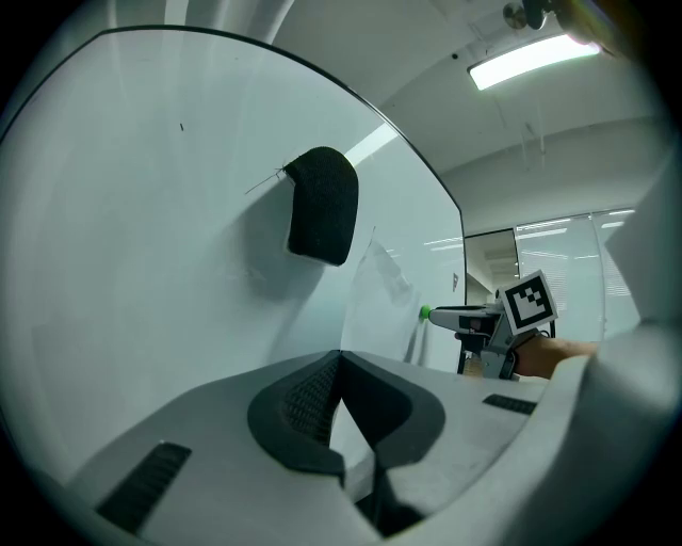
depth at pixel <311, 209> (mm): 114
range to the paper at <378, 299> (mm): 206
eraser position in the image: <323, 205>
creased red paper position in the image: not in this picture
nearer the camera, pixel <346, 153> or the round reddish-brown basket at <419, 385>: round reddish-brown basket not visible
